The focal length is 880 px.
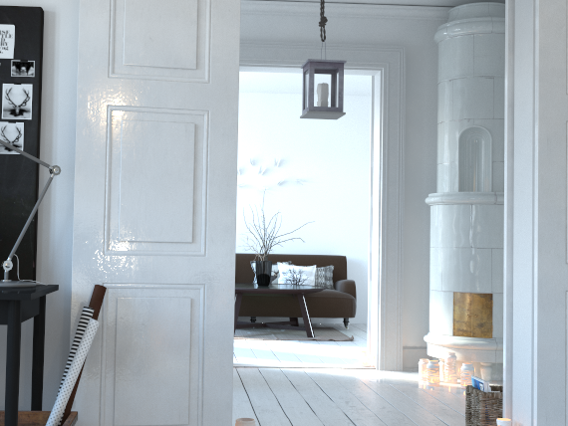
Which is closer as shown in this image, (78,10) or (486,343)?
(78,10)

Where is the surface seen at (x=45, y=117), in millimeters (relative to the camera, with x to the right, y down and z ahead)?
(-1002, -400, 3656)

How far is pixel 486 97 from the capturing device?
6.43m

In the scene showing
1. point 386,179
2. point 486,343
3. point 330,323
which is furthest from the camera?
point 330,323

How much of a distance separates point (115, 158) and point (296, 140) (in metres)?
7.41

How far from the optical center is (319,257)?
10.6 m

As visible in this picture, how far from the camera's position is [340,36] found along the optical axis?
6909 millimetres

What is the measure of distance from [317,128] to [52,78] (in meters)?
7.38

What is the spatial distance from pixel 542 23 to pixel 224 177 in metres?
1.51

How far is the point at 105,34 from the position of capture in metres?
3.54

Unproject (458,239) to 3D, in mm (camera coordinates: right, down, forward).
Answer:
(1243, 188, 6394)

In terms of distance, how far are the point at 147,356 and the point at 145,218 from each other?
0.56m

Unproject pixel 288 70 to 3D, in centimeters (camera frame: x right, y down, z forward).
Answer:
(3, -112, 694)

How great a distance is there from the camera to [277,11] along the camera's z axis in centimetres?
682

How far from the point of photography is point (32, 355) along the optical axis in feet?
11.2

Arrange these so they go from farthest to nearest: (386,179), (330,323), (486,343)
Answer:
(330,323) → (386,179) → (486,343)

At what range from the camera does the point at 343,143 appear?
35.8ft

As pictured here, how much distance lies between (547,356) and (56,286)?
6.72ft

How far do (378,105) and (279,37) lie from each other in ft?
3.07

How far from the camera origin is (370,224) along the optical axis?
23.4 feet

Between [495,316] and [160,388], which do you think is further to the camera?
[495,316]

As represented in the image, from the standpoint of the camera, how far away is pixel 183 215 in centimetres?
360
